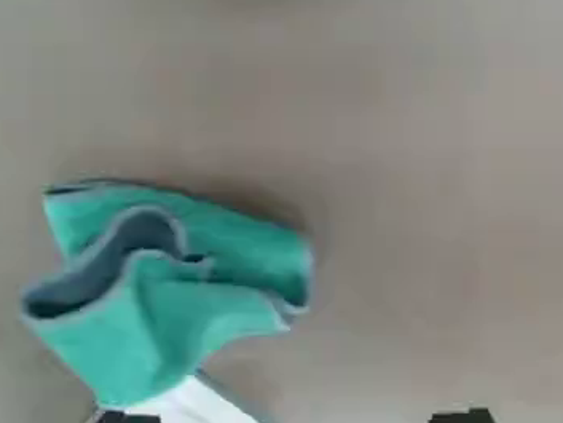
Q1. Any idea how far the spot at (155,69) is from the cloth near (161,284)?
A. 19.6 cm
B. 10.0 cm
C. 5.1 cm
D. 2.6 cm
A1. B.

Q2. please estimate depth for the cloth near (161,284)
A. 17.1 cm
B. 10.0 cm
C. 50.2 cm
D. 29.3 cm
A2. D.

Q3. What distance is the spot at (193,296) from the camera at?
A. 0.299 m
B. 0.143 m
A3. A.

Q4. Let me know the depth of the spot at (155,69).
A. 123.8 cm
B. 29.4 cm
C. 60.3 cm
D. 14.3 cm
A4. B.

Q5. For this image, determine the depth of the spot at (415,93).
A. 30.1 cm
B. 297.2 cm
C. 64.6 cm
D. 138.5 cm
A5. A.

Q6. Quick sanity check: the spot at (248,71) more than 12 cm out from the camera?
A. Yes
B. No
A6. A.

